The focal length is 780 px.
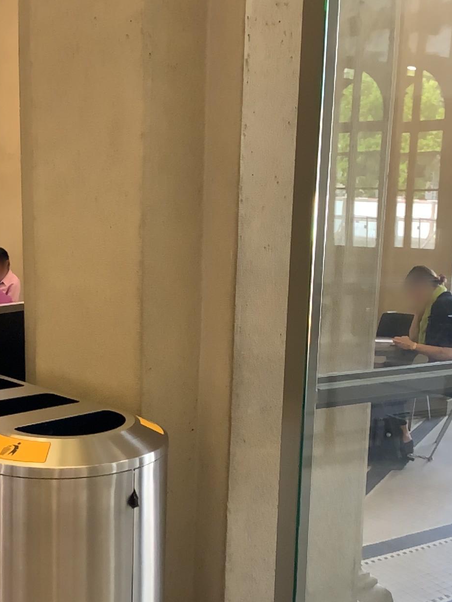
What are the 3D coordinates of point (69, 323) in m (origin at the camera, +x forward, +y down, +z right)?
(2.51, 0.07, -0.50)

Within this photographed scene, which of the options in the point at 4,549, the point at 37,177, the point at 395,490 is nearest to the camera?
the point at 4,549

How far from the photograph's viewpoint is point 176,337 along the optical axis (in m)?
2.33

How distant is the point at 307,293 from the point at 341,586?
129cm

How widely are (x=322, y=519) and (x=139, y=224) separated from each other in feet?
3.58

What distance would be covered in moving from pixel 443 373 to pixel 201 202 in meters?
0.84

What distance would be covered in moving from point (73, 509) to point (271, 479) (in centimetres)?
74

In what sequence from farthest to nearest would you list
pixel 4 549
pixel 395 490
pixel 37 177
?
1. pixel 395 490
2. pixel 37 177
3. pixel 4 549

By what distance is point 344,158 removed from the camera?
2.35 metres

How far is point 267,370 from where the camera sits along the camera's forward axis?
7.48ft

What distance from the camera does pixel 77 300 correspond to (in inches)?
97.4

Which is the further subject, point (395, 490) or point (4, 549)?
point (395, 490)

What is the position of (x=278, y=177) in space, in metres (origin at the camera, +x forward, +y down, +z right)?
(2.20, -0.34, 0.15)

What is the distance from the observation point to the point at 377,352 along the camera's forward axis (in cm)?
251

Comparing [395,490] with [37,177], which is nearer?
[37,177]

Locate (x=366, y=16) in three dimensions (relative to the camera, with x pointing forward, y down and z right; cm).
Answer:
(234, -83, 41)

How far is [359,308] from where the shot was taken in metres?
2.46

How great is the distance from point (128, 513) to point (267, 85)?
1185 mm

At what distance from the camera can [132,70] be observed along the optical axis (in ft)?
7.28

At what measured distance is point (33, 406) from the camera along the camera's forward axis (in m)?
2.25

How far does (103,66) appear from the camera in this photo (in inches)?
91.4

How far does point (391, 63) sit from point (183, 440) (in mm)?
1303
